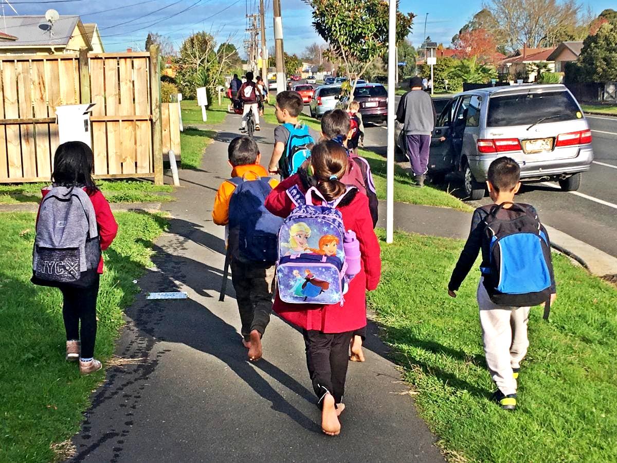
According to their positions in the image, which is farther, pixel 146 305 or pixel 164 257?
pixel 164 257

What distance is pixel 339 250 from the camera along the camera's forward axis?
369cm

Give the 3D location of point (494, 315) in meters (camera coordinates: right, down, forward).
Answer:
(1.08, 0.49, 4.11)

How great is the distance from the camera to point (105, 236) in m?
4.69

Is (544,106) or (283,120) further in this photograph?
(544,106)

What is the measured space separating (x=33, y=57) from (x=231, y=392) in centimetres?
903

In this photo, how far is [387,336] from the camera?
5.54 meters

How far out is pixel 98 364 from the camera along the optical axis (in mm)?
4789

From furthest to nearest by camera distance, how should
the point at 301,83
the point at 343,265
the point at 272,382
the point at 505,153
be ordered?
the point at 301,83 → the point at 505,153 → the point at 272,382 → the point at 343,265

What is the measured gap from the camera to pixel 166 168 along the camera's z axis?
572 inches

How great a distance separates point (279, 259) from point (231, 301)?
2890 millimetres

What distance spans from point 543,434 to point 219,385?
203 cm

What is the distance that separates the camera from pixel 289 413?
423 centimetres

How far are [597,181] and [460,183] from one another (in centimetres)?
253

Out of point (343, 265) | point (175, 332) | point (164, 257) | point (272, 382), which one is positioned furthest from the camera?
point (164, 257)

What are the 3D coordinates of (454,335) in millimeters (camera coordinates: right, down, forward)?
(1118, 798, 5398)

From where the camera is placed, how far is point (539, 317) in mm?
5816

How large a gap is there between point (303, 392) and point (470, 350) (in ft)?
4.36

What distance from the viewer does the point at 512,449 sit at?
3627mm

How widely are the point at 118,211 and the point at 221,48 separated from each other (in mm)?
55984

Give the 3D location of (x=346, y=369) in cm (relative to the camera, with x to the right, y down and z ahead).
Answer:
(22, 80, 406)

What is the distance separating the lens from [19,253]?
7.66m
